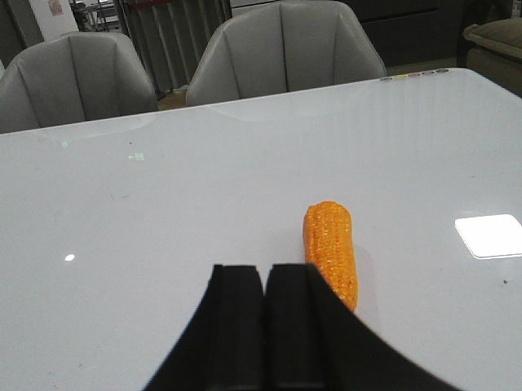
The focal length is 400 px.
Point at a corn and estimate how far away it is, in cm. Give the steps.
Pixel: (331, 248)
Edges: (305, 260), (354, 255)
Apparent size = √((354 - 305)² + (260 - 255)²) = 49 px
Actual size ≈ 4.1 cm
Distance = focal length × actual size / apparent size = 400 × 4.1 / 49 = 33.5 cm
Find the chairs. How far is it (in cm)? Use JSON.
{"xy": [286, 50], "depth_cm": 103.3}
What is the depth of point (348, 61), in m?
0.959
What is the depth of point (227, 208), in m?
0.493
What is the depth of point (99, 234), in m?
0.488
